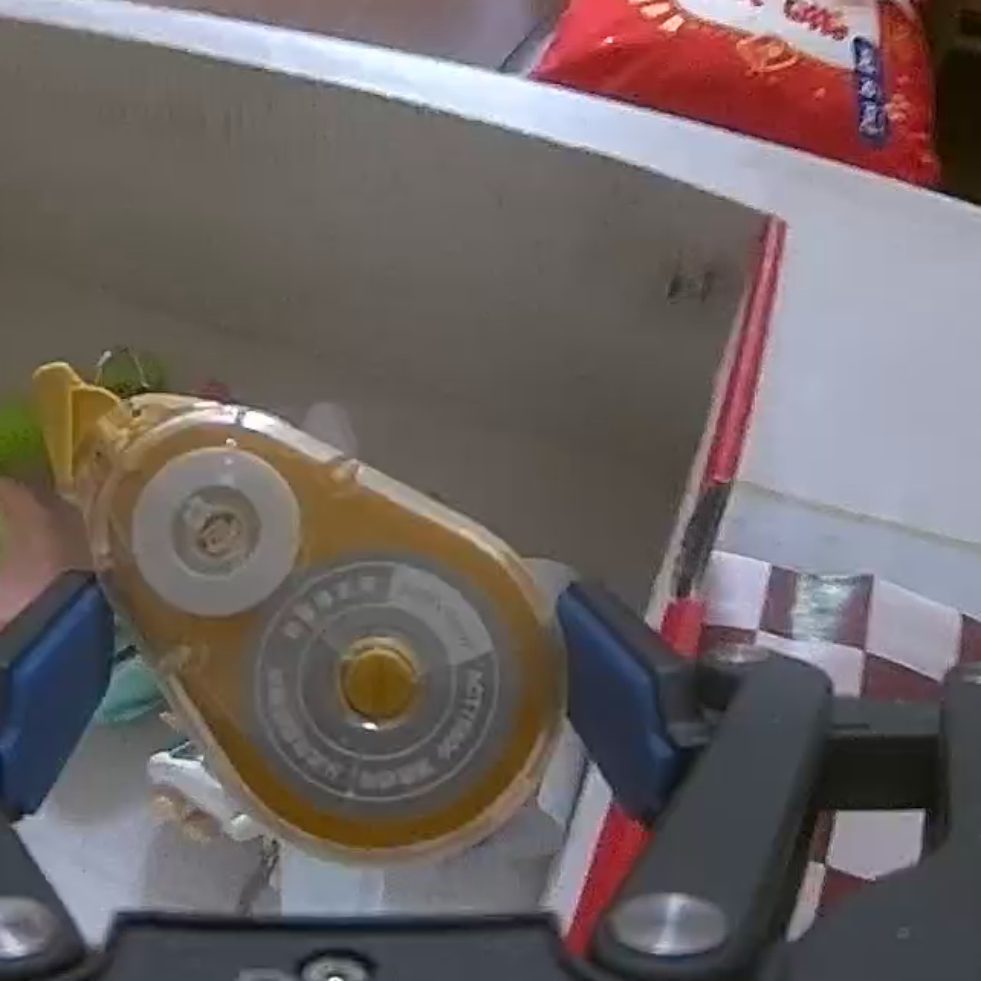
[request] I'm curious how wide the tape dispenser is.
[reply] 4.0 centimetres
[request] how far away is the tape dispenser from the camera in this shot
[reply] 13.1 centimetres
